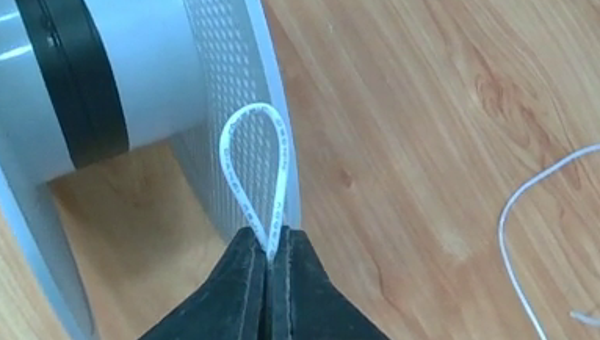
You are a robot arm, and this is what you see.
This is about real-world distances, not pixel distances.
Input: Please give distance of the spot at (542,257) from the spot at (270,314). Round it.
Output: around 30 centimetres
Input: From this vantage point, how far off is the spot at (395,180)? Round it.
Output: around 35 centimetres
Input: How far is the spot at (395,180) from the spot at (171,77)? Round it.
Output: around 18 centimetres
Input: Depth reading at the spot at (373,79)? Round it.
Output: around 36 centimetres
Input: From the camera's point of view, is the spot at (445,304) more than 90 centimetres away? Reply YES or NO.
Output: NO
